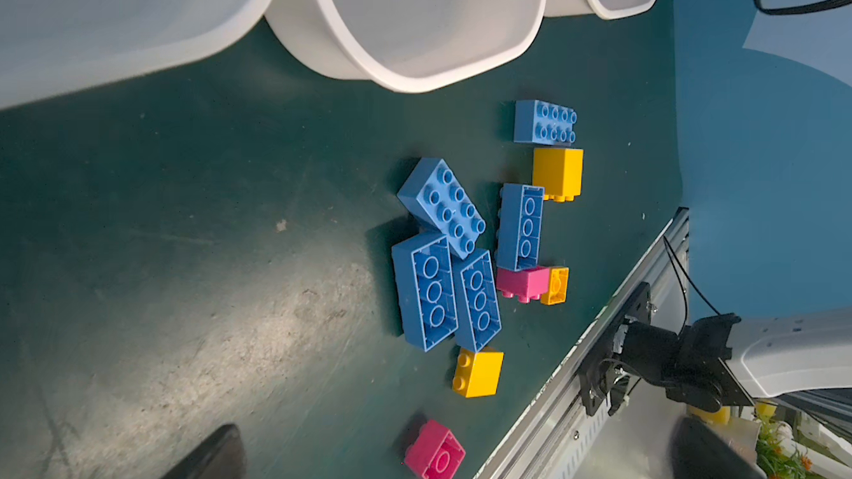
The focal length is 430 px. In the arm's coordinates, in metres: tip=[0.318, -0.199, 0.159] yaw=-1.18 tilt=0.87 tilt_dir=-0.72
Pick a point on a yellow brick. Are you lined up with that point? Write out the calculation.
Yellow brick: at (556, 161)
Where the gripper would land if lowered vertically: (213, 278)
Gap right in the picture: about 0.265 m
Gap up in the picture: about 0.036 m
Picture right, in the arm's axes = (cos(yaw), sin(yaw)) = (cos(-1.18), sin(-1.18)) = (0.381, -0.925)
Picture up, in the arm's axes = (-sin(yaw), cos(yaw)) = (0.925, 0.381)
Move = gap right * picture right + gap up * picture up = 0.265 * (0.381, -0.925) + 0.036 * (0.925, 0.381) = (0.134, -0.231) m
New position = tip + move = (0.318, -0.199) + (0.134, -0.231) = (0.452, -0.430) m
Length of the move = sqrt(0.134^2 + (-0.231)^2) = 0.267 m
Lined up (within 0.02 m)? 0.267 >= 0.02, so no
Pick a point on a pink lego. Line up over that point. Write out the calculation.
Pink lego: at (437, 453)
Where the gripper would land if lowered vertically: (213, 278)
Gap right in the picture: about 0.130 m
Gap up in the picture: about -0.147 m
Picture right, in the arm's axes = (cos(yaw), sin(yaw)) = (cos(-1.18), sin(-1.18)) = (0.381, -0.925)
Picture up, in the arm's axes = (-sin(yaw), cos(yaw)) = (0.925, 0.381)
Move = gap right * picture right + gap up * picture up = 0.130 * (0.381, -0.925) + (-0.147) * (0.925, 0.381) = (-0.086, -0.176) m
New position = tip + move = (0.318, -0.199) + (-0.086, -0.176) = (0.232, -0.375) m
Length of the move = sqrt((-0.086)^2 + (-0.176)^2) = 0.196 m
Lined up before moving (within 0.02 m)? 0.196 >= 0.02, so no
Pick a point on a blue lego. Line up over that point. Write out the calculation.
Blue lego: at (433, 196)
Where the gripper would land if lowered vertically: (213, 278)
Gap right in the picture: about 0.121 m
Gap up in the picture: about 0.024 m
Picture right, in the arm's axes = (cos(yaw), sin(yaw)) = (cos(-1.18), sin(-1.18)) = (0.381, -0.925)
Picture up, in the arm's axes = (-sin(yaw), cos(yaw)) = (0.925, 0.381)
Move = gap right * picture right + gap up * picture up = 0.121 * (0.381, -0.925) + 0.024 * (0.925, 0.381) = (0.068, -0.103) m
New position = tip + move = (0.318, -0.199) + (0.068, -0.103) = (0.386, -0.302) m
Length of the move = sqrt(0.068^2 + (-0.103)^2) = 0.123 m
Lined up before moving (within 0.02 m)? 0.123 >= 0.02, so no
